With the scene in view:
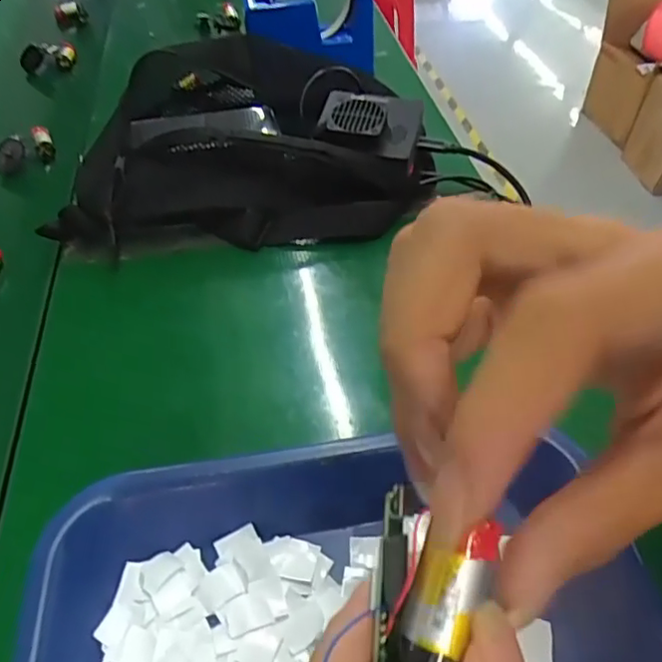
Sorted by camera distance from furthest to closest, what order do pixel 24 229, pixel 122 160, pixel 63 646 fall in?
pixel 24 229 → pixel 122 160 → pixel 63 646

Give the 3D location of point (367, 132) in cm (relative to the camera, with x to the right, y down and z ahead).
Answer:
(2.7, -14.6, 42.9)

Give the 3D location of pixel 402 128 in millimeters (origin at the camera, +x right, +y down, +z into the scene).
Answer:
(55, -155, 447)

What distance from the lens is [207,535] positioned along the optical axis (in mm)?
282

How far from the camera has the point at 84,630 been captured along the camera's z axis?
248mm

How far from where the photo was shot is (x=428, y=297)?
0.125 m

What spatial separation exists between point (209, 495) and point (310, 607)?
0.069 metres

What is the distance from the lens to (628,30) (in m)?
1.991

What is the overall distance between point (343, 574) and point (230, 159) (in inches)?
11.72

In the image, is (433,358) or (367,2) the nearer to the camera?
(433,358)

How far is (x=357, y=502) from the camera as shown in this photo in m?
0.290

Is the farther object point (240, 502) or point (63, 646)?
point (240, 502)

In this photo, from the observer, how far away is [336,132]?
1.403 ft

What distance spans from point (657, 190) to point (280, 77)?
1650 mm

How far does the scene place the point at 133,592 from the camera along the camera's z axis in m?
0.265

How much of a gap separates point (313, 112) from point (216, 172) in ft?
0.454

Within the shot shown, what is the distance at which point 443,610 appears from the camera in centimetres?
11.8

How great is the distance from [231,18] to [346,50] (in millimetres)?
178

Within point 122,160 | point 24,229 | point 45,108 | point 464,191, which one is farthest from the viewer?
point 45,108

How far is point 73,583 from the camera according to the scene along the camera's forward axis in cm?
24.7

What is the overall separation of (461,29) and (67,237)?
2.549 metres

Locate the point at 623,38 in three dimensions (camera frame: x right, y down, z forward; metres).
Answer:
(1.003, -1.003, 2.003)

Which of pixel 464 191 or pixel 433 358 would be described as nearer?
pixel 433 358
